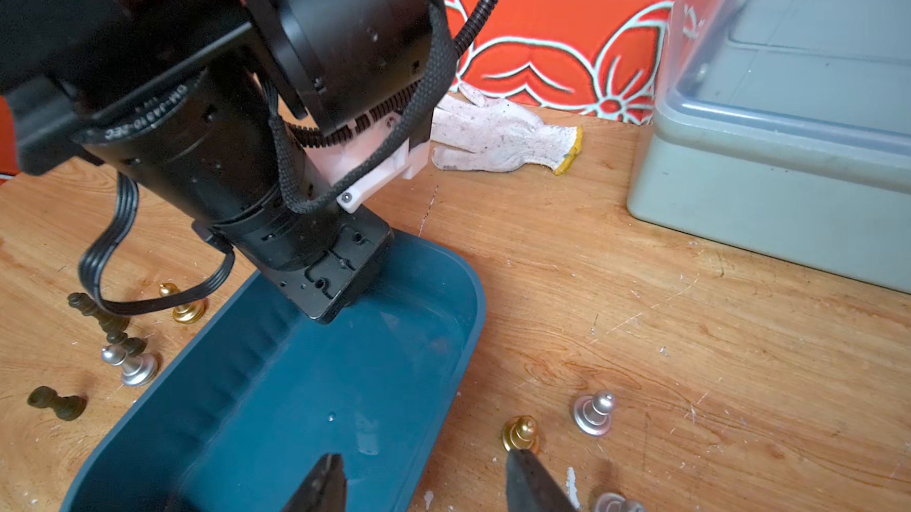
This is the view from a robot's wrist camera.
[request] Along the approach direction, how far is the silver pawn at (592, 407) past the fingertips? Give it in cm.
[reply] The approach-axis offset between the TCP and the silver pawn at (592, 407) is 11.1 centimetres.
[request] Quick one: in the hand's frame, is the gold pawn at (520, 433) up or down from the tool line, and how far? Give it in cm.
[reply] In gripper coordinates, the vertical correction needed to align with the gold pawn at (520, 433) is 8.7 centimetres down.
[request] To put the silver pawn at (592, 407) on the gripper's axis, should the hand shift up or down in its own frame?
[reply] In the end effector's frame, pointing straight at the silver pawn at (592, 407) requires the gripper to move down.
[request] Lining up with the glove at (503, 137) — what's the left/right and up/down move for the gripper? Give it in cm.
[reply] To aim the arm at the glove at (503, 137), jog it 9.0 centimetres to the right and 3.7 centimetres up.
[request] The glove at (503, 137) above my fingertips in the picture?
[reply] Yes.
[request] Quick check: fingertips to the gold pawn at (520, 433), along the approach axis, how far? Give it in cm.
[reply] Depth-wise, along the approach, the gold pawn at (520, 433) lies in front of the fingers by 8.5 centimetres.
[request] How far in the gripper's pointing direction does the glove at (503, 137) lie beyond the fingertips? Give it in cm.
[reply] The remaining forward travel before the fingers are even with the glove at (503, 137) is 38.2 centimetres.
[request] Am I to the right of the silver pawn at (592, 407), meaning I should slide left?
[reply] No.
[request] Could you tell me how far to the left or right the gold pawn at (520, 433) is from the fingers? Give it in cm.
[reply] The off-center distance of the gold pawn at (520, 433) from the gripper centerline is 5.6 centimetres to the right.
